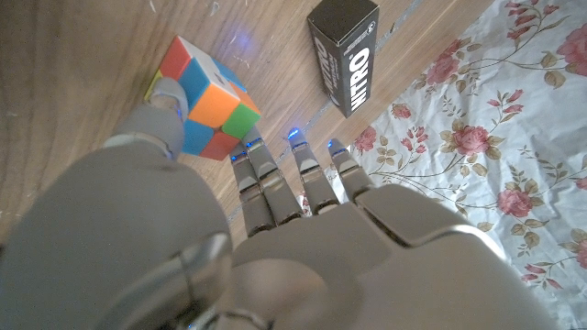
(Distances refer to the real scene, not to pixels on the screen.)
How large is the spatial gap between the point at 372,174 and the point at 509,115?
264 mm

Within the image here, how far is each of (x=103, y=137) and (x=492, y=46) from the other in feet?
2.07

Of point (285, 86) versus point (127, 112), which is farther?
point (285, 86)

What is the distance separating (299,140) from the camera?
6.38 inches

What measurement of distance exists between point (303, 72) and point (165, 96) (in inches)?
6.39

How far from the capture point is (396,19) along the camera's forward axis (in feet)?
0.85

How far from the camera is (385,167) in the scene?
50.5 cm

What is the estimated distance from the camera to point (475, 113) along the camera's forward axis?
40.9cm

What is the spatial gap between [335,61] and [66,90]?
0.19 m

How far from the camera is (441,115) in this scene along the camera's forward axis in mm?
444

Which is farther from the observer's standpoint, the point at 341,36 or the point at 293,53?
the point at 293,53

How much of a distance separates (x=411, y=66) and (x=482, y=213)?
0.995ft

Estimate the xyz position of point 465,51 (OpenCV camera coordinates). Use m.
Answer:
(0.372, -0.228, 0.432)

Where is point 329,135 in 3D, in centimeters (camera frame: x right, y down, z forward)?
(8.2, -6.4, 41.4)

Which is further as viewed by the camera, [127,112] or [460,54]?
[460,54]

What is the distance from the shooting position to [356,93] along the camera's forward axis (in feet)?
0.79

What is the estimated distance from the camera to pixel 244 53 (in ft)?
0.55

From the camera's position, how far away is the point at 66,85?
0.12m

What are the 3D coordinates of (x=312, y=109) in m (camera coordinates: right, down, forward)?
(0.034, -0.080, 0.298)

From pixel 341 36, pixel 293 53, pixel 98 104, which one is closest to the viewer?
pixel 98 104

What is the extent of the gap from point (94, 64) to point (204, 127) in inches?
2.60

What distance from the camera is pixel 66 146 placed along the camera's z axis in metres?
0.14

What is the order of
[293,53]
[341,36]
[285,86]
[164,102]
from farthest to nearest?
[285,86], [293,53], [341,36], [164,102]
